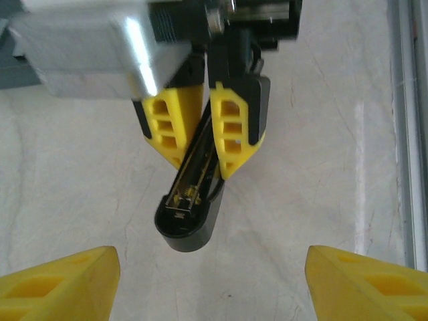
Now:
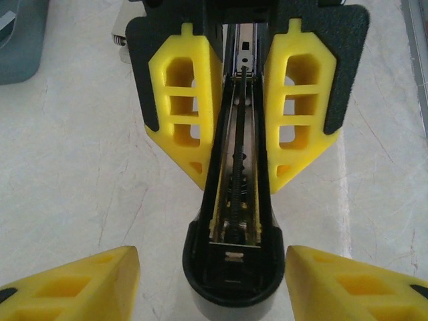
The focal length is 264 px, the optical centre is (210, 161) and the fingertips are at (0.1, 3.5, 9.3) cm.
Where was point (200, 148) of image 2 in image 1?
[177, 150]
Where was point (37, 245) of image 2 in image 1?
[69, 213]
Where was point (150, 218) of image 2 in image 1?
[156, 193]
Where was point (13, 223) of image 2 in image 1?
[50, 195]
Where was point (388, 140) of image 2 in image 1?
[361, 134]
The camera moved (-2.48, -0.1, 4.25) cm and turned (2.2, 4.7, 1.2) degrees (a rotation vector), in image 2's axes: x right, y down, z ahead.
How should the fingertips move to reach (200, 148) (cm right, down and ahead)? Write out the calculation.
Same point in image 1: (177, 150)
Lens distortion: small
Corrected for the turn = (177, 150) rotated by (-2.2, -4.7, -1.2) degrees = (155, 161)
Shift in x = 155 - 200 = -45 px
Pixels from centre = 155 - 210 = -55 px
Depth = (focal length × move right - pixels from centre × move ahead) / shift = (264 × (-2.48) - (-55) × 4.25) / (-45) = (-654.72 - (-233.75)) / (-45) = -420.97 / (-45) = 9.4 cm
Right of the camera = (x - centre x) × depth / focal length = (200 - 210) × 9.4 / 264 = -0.4 cm
Down from the camera = (y - centre y) × depth / focal length = (148 - 161) × 9.4 / 264 = -0.5 cm
Offset = (right, down, depth) - fingertips = (-0.4, -0.5, 9.4) - (0.1, 3.5, 9.3) = (-0.5, -4.0, 0.1) cm
Between the fingers? no
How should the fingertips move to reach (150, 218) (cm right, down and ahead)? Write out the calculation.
Same point in image 1: (156, 193)
Lens distortion: small
Corrected for the turn = (156, 193) rotated by (-2.2, -4.7, -1.2) degrees = (133, 205)
Shift in x = 133 - 150 = -17 px
Pixels from centre = 133 - 210 = -77 px
Depth = (focal length × move right - pixels from centre × move ahead) / shift = (264 × (-2.48) - (-77) × 4.25) / (-17) = (-654.72 - (-327.25)) / (-17) = -327.47 / (-17) = 19.3 cm
Right of the camera = (x - centre x) × depth / focal length = (150 - 210) × 19.3 / 264 = -4.4 cm
Down from the camera = (y - centre y) × depth / focal length = (218 - 161) × 19.3 / 264 = 4.2 cm
Offset = (right, down, depth) - fingertips = (-4.4, 4.2, 19.3) - (0.1, 3.5, 9.3) = (-4.5, 0.7, 10.0) cm
Between the fingers? no
